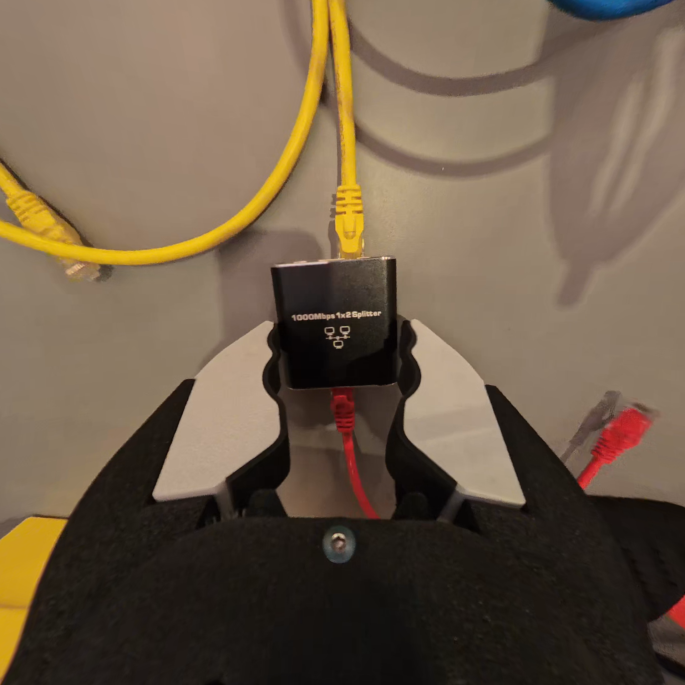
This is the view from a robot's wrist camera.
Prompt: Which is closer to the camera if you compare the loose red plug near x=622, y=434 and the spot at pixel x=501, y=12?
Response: the spot at pixel x=501, y=12

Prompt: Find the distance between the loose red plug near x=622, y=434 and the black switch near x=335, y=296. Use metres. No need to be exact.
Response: 0.19 m

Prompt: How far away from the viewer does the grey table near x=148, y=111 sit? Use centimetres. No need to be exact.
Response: 11 cm

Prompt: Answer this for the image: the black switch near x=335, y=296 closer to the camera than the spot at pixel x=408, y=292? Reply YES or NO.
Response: YES

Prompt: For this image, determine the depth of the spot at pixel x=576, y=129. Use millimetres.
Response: 122 mm

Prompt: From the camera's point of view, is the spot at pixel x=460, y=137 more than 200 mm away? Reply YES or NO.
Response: NO

